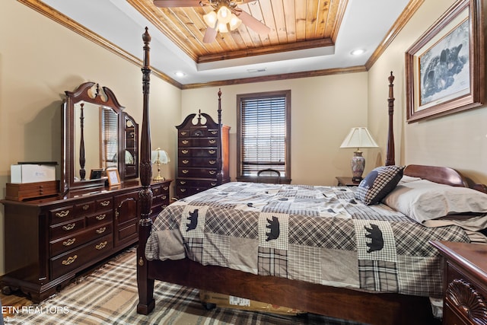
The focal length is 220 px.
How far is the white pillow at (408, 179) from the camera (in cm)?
185.9
